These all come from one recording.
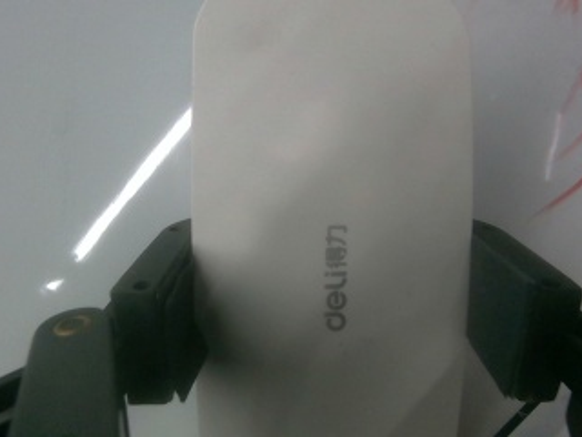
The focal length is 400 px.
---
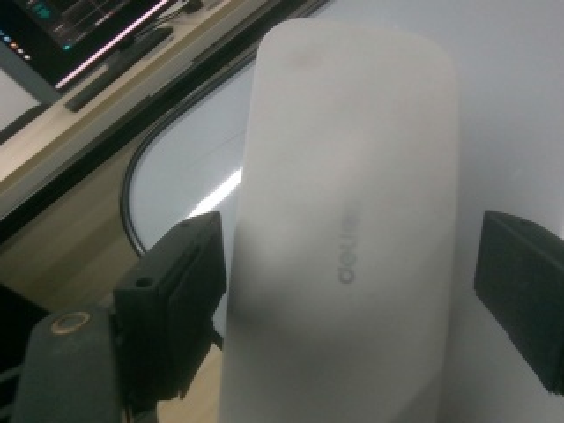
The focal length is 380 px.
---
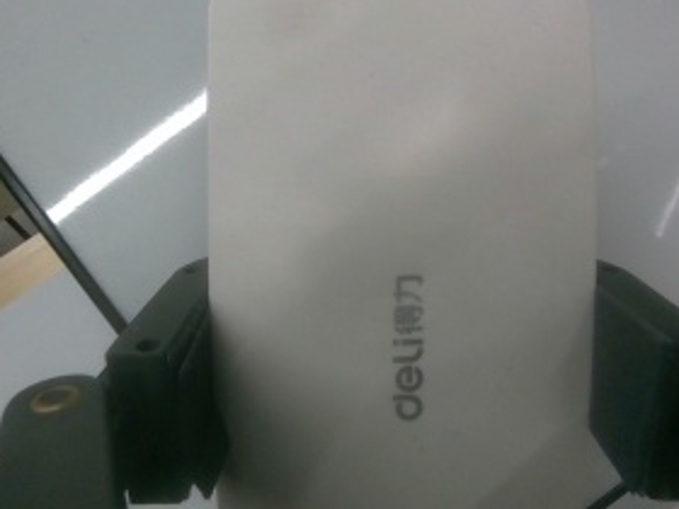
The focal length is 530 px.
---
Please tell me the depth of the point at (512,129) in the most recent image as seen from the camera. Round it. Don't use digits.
Eight centimetres.
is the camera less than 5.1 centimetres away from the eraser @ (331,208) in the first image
No.
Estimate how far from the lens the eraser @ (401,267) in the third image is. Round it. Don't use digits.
Eight centimetres.
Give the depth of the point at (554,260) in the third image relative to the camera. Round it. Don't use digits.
Eight centimetres.
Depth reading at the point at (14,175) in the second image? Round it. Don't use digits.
One hundred ten centimetres.
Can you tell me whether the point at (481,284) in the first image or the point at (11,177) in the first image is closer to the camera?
The point at (481,284) in the first image.
